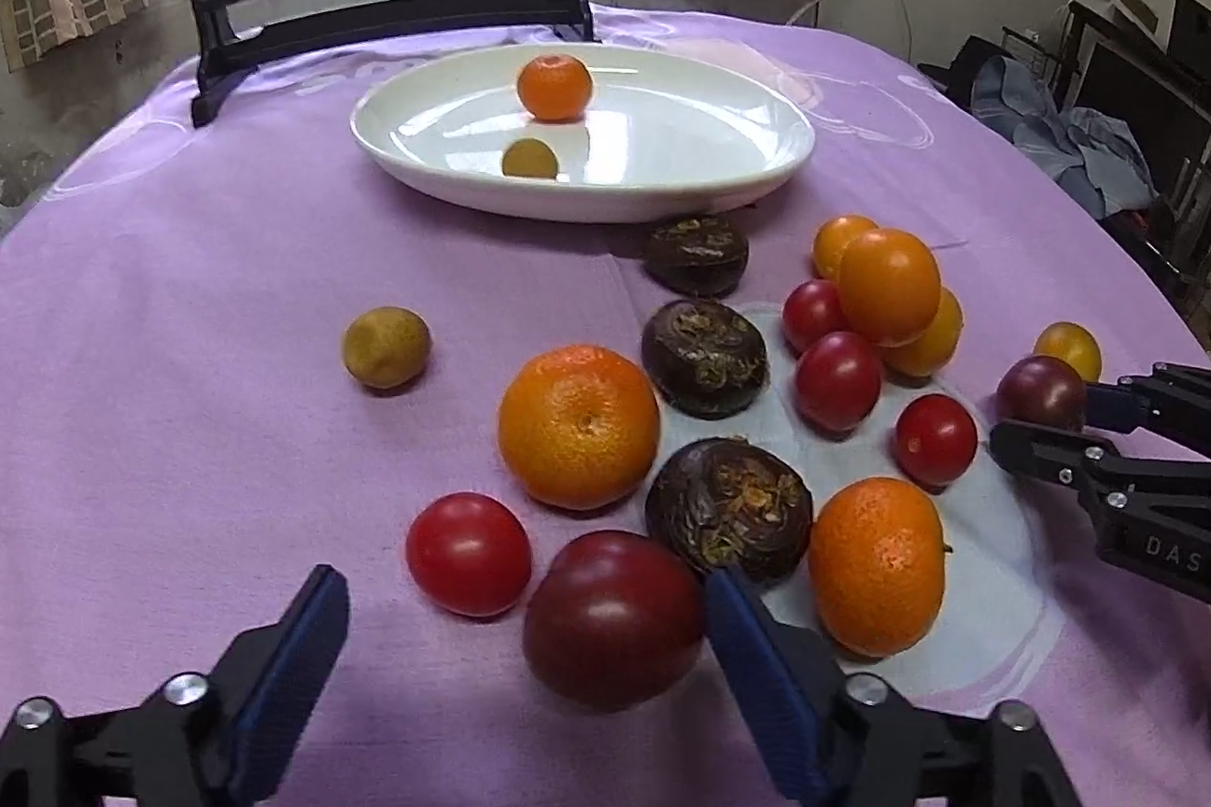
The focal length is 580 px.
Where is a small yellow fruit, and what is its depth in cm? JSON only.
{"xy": [384, 350], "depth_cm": 17.3}
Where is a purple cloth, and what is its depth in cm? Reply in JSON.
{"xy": [124, 447], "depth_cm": 16.9}
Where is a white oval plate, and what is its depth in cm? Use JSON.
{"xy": [674, 135], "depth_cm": 30.1}
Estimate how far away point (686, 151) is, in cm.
28.7
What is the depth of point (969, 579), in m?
0.13
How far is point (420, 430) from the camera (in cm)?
17.5
